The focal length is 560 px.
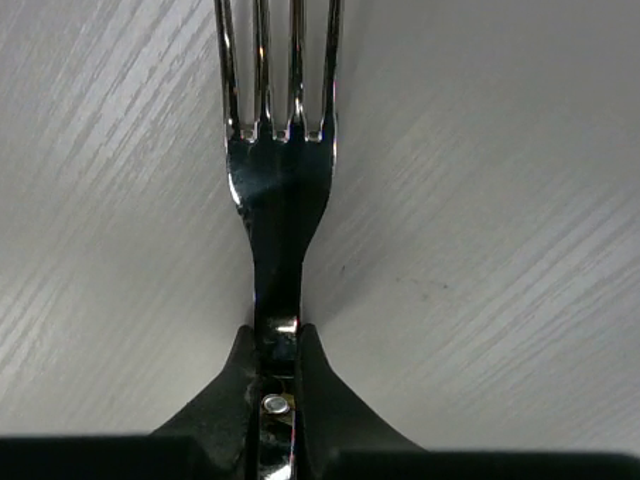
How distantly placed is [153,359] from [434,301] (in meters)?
0.080

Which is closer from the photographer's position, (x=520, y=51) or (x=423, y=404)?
(x=520, y=51)

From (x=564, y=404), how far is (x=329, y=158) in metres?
0.105

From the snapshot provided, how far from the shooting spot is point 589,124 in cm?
12.4

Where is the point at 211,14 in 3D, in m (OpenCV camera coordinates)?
(-0.022, -0.045, 0.111)

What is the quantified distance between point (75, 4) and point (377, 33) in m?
0.061

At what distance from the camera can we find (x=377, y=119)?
0.122 meters

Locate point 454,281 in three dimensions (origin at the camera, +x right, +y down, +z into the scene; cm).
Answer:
(3.4, 1.1, 14.3)

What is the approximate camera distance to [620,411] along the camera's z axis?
16.6 cm

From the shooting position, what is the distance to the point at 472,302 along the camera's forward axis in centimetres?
14.6

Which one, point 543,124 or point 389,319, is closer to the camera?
point 543,124

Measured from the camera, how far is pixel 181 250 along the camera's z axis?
0.137 m

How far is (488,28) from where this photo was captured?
0.114m

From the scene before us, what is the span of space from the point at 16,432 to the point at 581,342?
172 mm

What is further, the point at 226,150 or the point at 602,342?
the point at 602,342

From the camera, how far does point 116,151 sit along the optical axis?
0.124 metres

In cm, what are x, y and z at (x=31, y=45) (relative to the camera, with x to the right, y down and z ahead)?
(-6.0, -4.0, 11.2)

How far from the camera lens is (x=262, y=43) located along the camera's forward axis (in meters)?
0.112

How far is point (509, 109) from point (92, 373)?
0.130 m

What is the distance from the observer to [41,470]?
0.104ft
